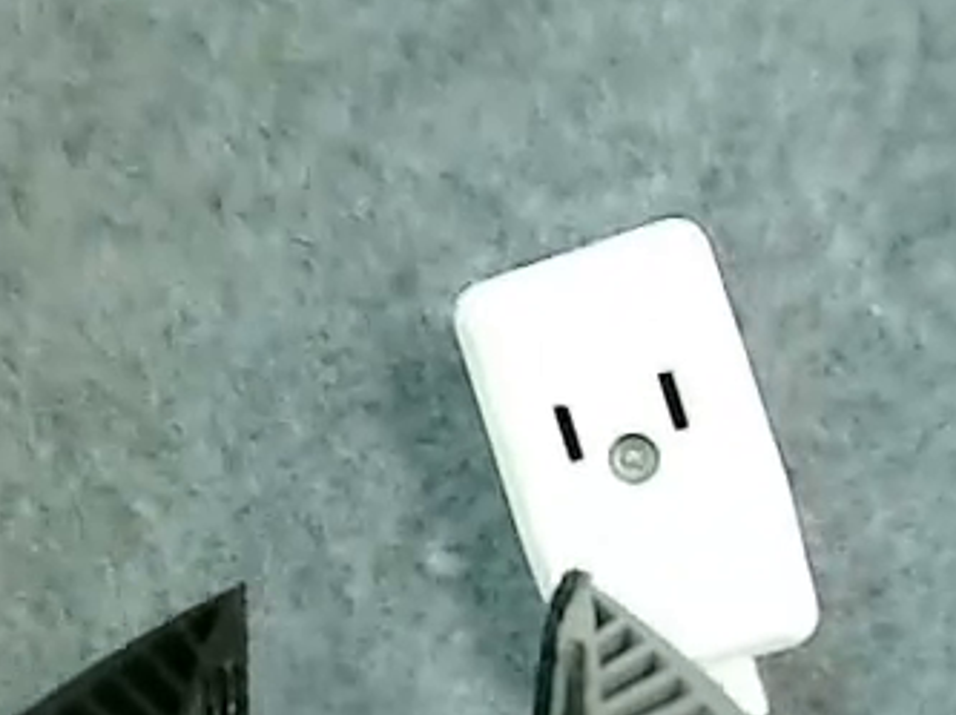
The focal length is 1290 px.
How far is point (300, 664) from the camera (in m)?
0.17
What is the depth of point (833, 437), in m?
0.15
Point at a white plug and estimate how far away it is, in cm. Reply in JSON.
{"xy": [618, 400], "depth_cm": 13.9}
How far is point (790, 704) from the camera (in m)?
0.15
